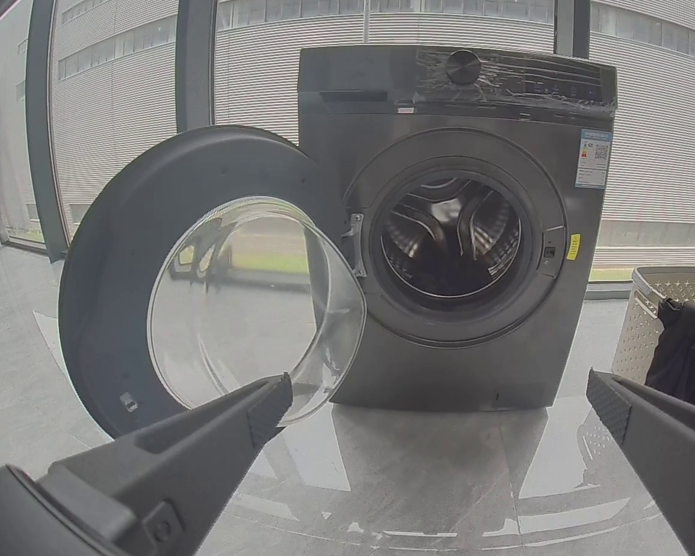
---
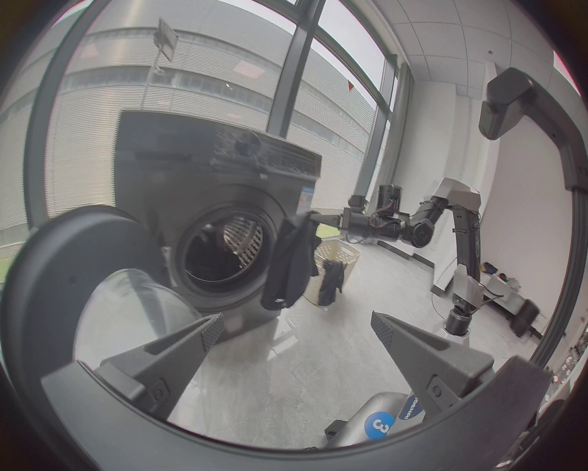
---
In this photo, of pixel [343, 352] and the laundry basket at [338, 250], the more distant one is the laundry basket at [338, 250].
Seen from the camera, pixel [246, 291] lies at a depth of five hundred seventy-seven millimetres.
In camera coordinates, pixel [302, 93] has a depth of nine hundred seventy-two millimetres.
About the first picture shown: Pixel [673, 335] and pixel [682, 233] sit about one thousand five millimetres from each other.
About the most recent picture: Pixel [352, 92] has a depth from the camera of one thousand two hundred seventy-nine millimetres.
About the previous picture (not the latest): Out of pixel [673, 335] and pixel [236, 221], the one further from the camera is pixel [673, 335].
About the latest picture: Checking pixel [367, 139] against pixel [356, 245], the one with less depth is pixel [367, 139].
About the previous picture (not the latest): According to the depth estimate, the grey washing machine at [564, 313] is five hundred sixty-nine millimetres from the camera.
